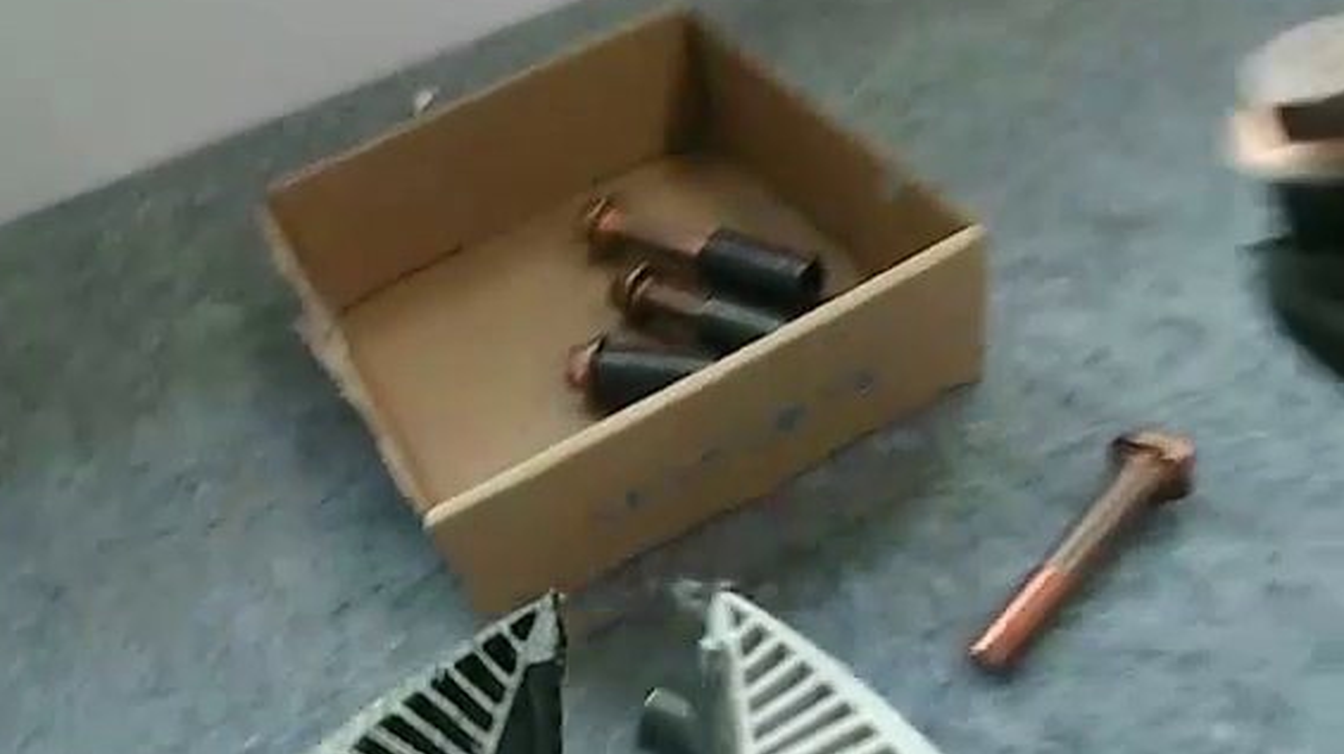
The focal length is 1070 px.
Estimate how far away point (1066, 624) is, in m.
0.24
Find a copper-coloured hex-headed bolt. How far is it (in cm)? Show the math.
Position in the image: (1152, 460)
Edge pixels: (969, 647), (1181, 435)
Apparent span = √((1181 - 969)² + (647 - 435)²) = 300 px
Physical span ≈ 7.1 cm
Distance from the camera = focal length · physical span / apparent span = 1070 · 7.1 / 300 = 25.3 cm
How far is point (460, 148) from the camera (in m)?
0.34
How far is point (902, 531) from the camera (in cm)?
26.6
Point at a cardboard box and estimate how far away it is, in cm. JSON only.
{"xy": [431, 255], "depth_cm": 36.2}
